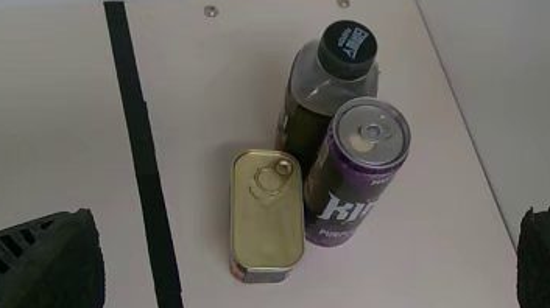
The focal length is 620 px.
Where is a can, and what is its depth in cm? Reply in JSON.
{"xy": [365, 147], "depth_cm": 40.6}
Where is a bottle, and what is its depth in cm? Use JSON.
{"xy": [334, 70], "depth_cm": 42.3}
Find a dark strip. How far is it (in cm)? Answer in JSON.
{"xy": [137, 117], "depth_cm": 53.7}
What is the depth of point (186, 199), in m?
0.52
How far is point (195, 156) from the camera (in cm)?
53.5
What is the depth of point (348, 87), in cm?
43.5
